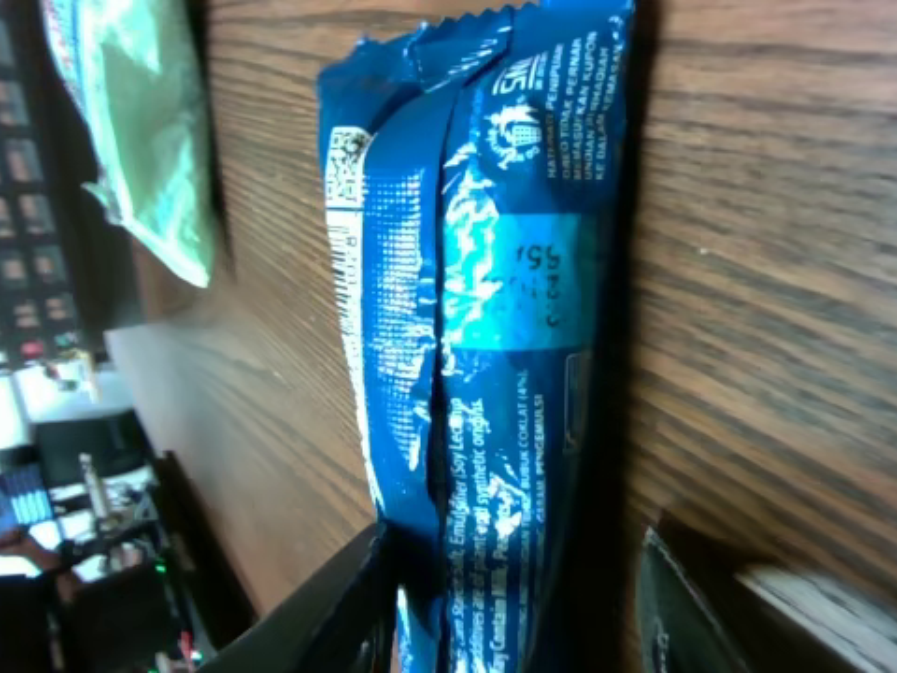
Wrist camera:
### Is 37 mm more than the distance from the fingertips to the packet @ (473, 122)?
no

